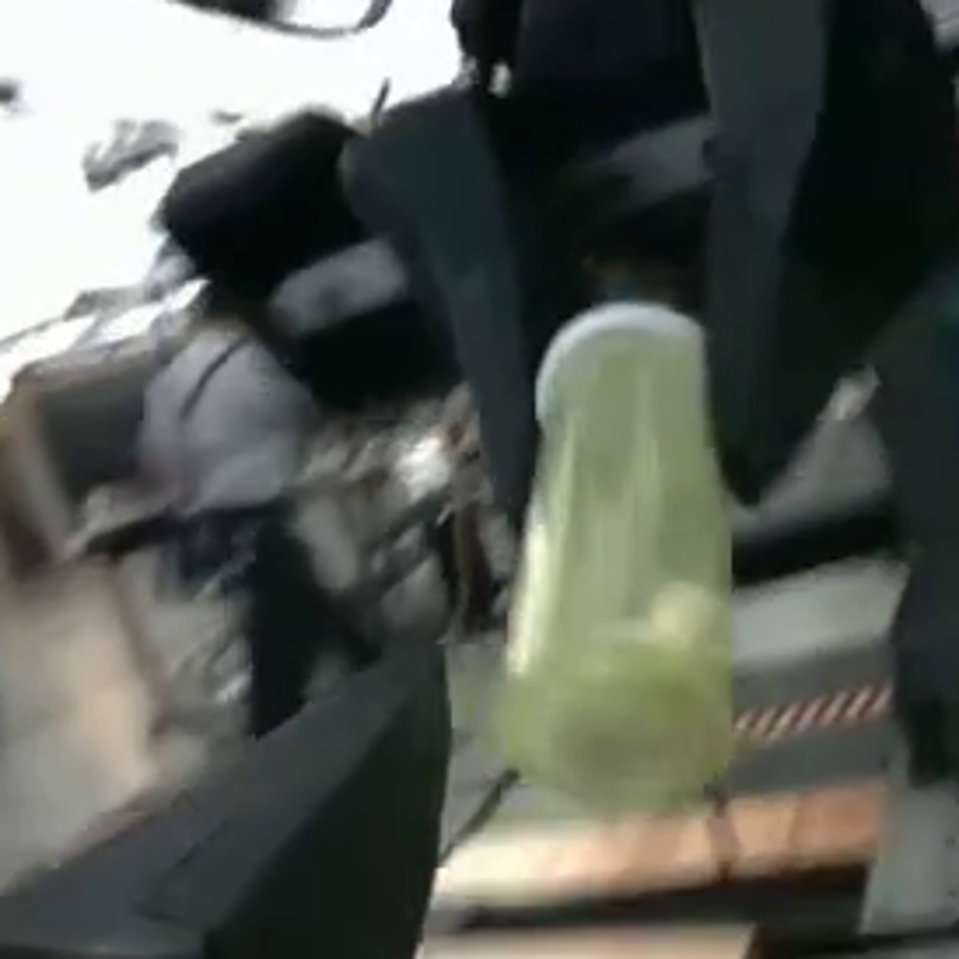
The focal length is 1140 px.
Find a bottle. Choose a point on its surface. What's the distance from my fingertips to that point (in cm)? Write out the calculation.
Where the fingertips would meet: at (706, 698), depth ≈ 11.0 cm
Bottle: at (628, 596), depth ≈ 11.6 cm
Ahead = object depth - fingertip depth = 11.6 - 11.0 = 0.6 cm
Right of the fingertips ≈ -0.7 cm
Down from the fingertips ≈ -0.9 cm
Straight-line distance = √(ahead² + right² + down²) = √(0.6² + (-0.7)² + (-0.9)²) = 1.3 cm
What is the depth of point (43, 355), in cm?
416.7
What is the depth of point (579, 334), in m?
0.15
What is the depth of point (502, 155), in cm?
18.7
